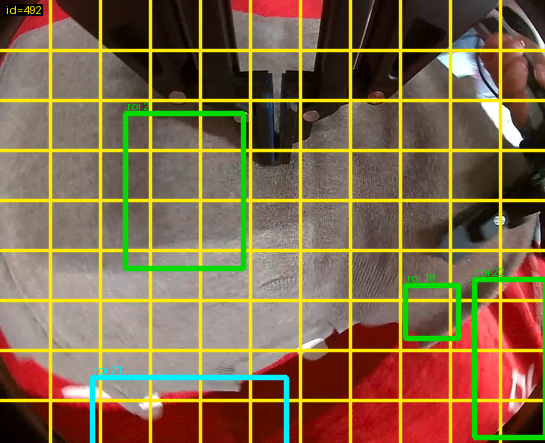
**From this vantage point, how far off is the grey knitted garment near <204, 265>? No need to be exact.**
about 127 millimeters

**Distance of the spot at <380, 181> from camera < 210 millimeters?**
yep

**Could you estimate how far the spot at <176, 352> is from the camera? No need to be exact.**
about 118 millimeters

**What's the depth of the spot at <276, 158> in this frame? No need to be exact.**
about 120 millimeters

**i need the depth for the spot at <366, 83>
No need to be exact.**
about 66 millimeters

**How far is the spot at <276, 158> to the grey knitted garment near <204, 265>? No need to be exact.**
about 81 millimeters

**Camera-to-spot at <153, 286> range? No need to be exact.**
about 110 millimeters

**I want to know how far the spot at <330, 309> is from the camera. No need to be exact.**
about 189 millimeters

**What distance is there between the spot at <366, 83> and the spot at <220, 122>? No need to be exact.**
about 81 millimeters

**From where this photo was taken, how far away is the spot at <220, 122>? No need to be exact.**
about 110 millimeters

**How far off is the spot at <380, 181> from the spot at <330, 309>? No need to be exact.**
about 133 millimeters

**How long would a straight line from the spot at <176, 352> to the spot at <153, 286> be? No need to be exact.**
about 59 millimeters

